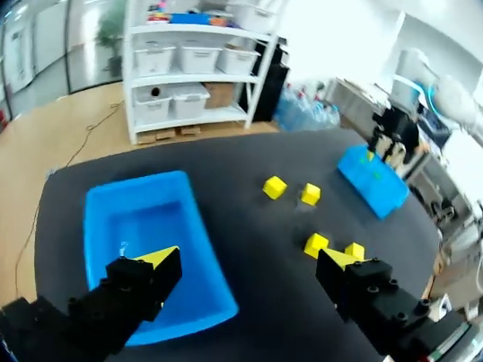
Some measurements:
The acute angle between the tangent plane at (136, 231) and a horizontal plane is 1°.
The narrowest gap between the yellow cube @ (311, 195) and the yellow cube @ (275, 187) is 4.6 centimetres.
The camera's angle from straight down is 43°.
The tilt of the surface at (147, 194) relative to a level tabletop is 88°.
